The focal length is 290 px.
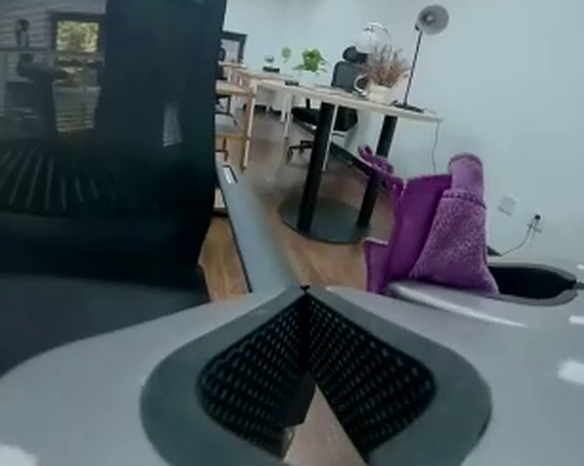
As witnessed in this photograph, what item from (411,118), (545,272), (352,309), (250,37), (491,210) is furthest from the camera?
(250,37)

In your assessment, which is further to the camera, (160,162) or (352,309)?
(160,162)

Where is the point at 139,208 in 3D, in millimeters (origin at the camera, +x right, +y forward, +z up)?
(-241, 430, 30)

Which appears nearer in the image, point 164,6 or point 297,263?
point 164,6

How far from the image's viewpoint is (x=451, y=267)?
0.13 meters

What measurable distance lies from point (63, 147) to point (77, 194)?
77 millimetres

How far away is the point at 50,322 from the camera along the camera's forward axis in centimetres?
35.6

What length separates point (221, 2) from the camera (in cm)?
37.4

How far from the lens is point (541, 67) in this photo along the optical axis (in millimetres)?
1011

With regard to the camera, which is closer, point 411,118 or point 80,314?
point 80,314

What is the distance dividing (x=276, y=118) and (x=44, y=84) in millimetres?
4411

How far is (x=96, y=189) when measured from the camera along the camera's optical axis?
40.0 cm

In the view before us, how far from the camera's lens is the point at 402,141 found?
2139mm

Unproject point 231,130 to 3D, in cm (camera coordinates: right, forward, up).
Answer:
(-32.1, 140.1, 52.1)

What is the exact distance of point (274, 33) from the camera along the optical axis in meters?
4.08

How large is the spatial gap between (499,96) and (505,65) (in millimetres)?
181

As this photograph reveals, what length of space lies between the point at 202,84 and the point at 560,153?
1.58m

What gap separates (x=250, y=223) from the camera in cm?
31.9

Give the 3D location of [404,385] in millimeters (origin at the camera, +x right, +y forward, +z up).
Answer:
(29, 75, -42)

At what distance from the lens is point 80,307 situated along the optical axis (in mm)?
395

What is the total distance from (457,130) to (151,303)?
1902 millimetres

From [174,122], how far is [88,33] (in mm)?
207

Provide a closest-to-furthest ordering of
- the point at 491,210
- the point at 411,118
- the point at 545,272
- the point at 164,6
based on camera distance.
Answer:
1. the point at 545,272
2. the point at 164,6
3. the point at 411,118
4. the point at 491,210
